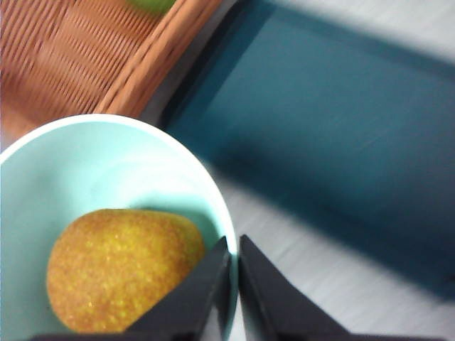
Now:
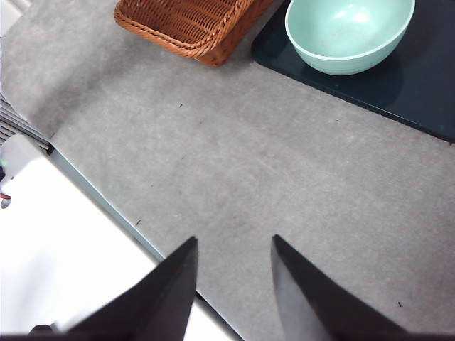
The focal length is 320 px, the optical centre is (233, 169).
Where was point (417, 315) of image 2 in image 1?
out of view
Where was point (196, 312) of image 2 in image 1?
out of view
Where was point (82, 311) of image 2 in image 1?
out of view
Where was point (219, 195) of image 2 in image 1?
out of view
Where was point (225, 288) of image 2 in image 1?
out of view
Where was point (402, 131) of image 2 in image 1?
[374, 278]
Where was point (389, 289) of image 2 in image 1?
out of view
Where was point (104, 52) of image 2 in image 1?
out of view
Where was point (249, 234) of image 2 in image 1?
out of view
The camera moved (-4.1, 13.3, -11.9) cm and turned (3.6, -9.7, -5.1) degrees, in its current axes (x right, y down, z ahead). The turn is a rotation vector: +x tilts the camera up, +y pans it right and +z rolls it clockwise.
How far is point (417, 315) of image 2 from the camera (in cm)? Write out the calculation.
In image 1: out of view, so can't triangulate
Depth by eye ≈ 25.3 cm
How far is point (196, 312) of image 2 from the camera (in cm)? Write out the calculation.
In image 1: out of view, so can't triangulate
Depth by eye ≈ 31.3 cm
